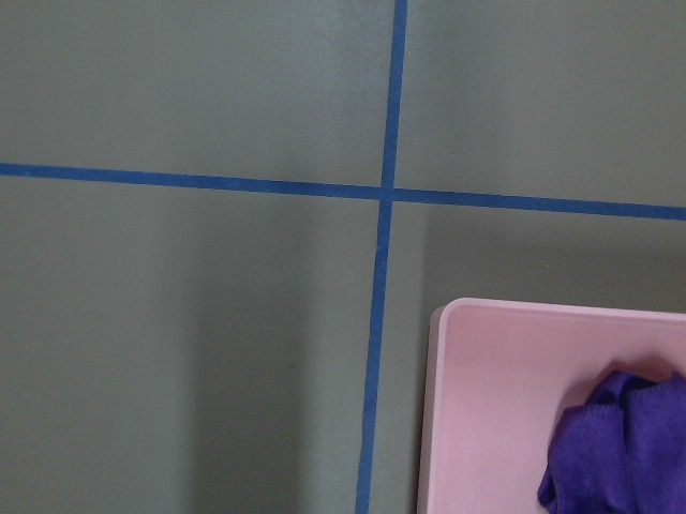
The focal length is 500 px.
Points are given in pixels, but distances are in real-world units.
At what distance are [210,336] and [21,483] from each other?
0.619ft

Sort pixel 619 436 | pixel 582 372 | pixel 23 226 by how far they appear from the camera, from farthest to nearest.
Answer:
1. pixel 23 226
2. pixel 582 372
3. pixel 619 436

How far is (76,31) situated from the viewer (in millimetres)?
406

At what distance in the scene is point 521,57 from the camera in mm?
390

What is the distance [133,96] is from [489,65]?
28.6 cm

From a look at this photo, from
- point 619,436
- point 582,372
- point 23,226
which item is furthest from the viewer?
point 23,226

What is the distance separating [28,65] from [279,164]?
8.86 inches

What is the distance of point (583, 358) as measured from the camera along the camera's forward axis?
0.374 metres

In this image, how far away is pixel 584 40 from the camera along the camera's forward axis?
1.275 ft

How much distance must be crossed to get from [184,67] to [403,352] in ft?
0.941

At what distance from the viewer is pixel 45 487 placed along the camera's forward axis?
386 millimetres

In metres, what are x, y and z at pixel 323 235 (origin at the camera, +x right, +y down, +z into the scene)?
(-0.017, -0.016, 0.389)

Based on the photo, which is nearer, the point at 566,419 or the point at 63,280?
the point at 566,419

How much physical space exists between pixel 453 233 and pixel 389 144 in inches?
3.42

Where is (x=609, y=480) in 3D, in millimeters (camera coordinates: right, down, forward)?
(186, 158, 347)

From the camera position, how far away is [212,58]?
400mm

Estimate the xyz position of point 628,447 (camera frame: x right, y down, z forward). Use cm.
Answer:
(20.0, 13.5, 34.8)

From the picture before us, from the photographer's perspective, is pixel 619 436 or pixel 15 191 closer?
pixel 619 436

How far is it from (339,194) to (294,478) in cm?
22.2

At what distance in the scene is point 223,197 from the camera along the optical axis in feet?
1.292

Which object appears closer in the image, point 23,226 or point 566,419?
point 566,419

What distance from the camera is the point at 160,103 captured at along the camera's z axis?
400 mm

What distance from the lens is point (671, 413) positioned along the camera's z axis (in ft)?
1.127
